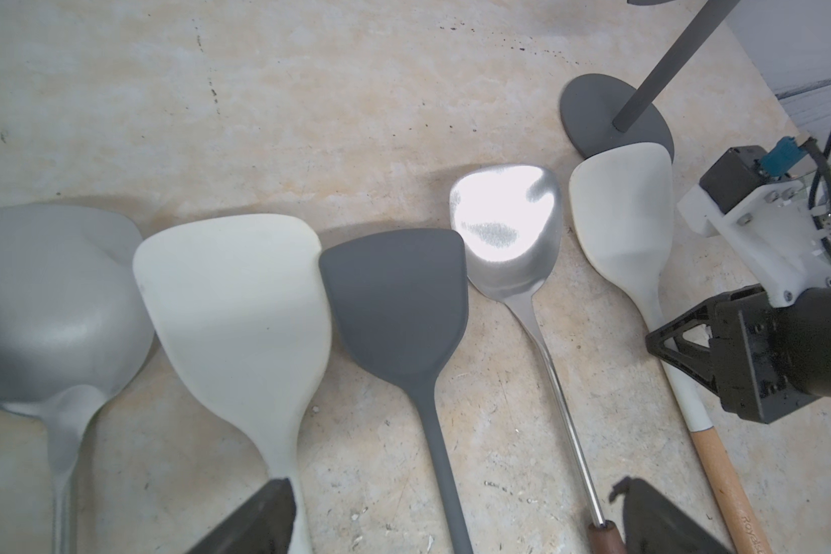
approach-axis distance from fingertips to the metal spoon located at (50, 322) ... 3.4 in
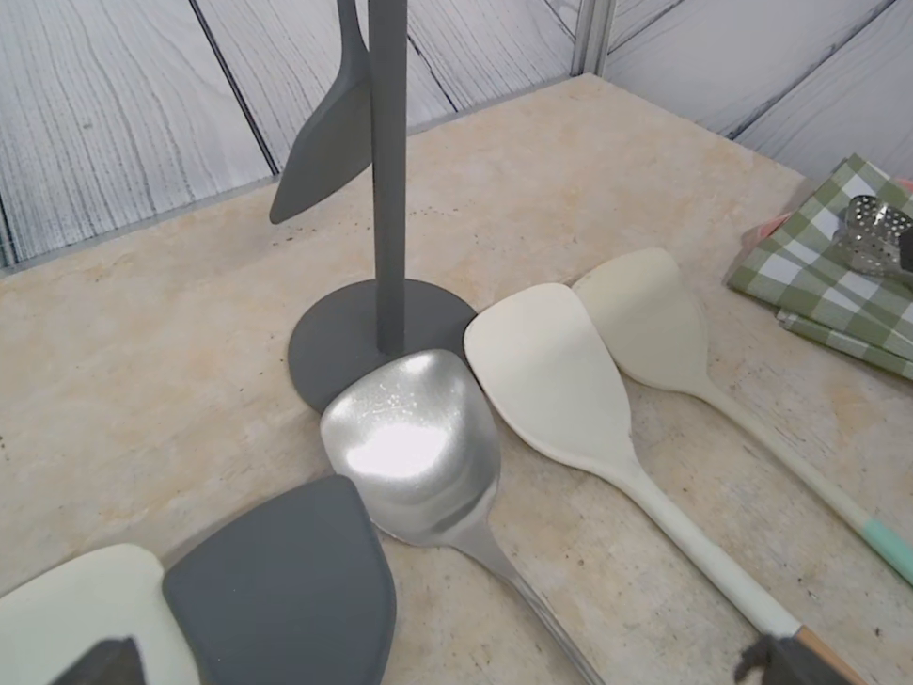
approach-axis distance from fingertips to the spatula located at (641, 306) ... 13.1 in
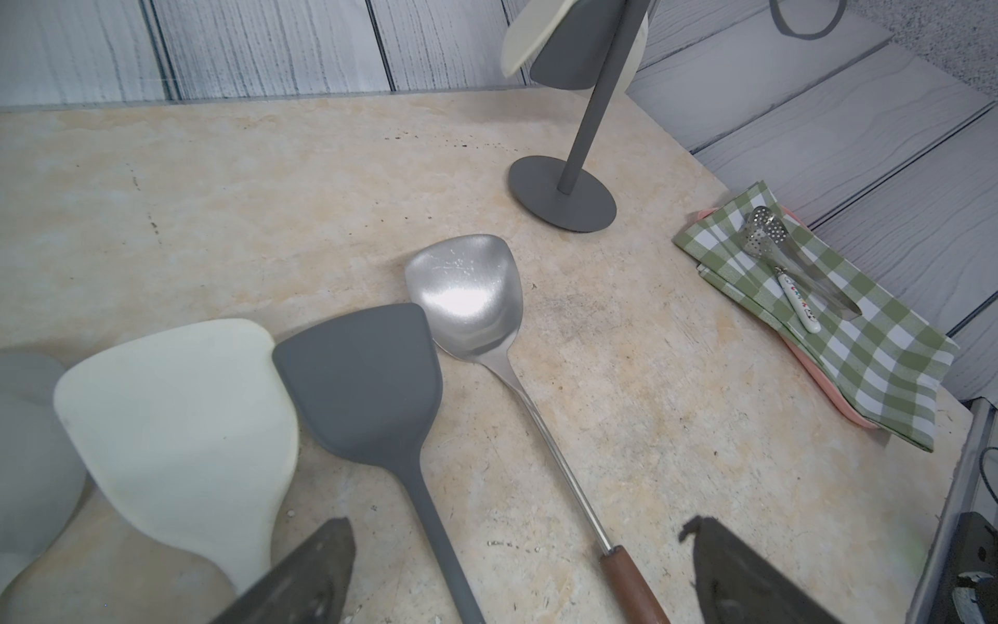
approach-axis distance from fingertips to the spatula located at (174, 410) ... 3.1 in
